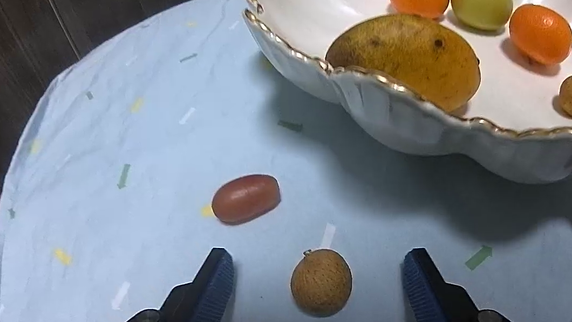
Measured across, the small brown fruit @ column 322, row 275 comes to 2.1 centimeters.
In camera coordinates, the small brown fruit @ column 322, row 275 has a depth of 10.8 centimeters.
